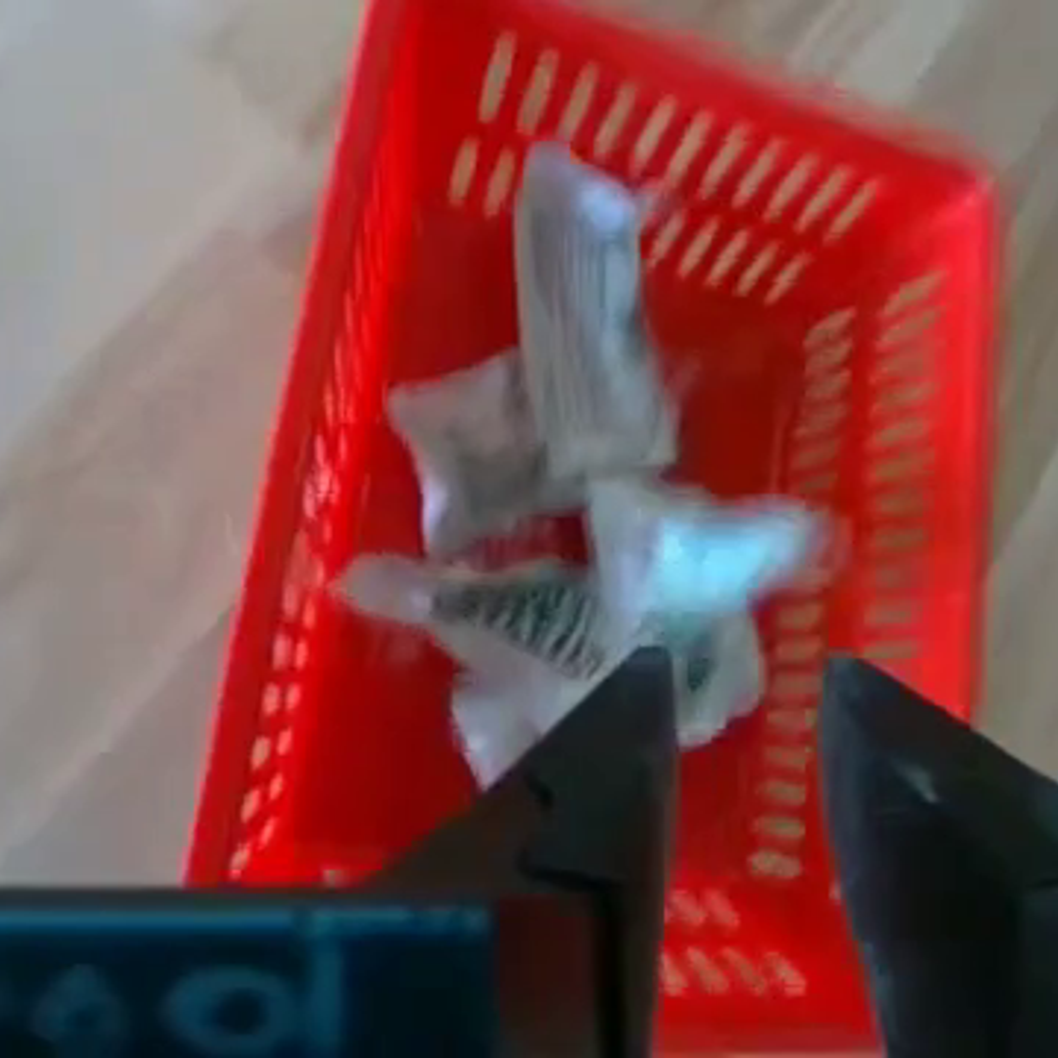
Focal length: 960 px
real length of the crinkled packet near x=601, y=401 (centimetres): 6.1
the crinkled packet near x=601, y=401 aperture needed (centimetres): 2.3
depth reading for the red basket near x=824, y=224 (centimetres): 19.0
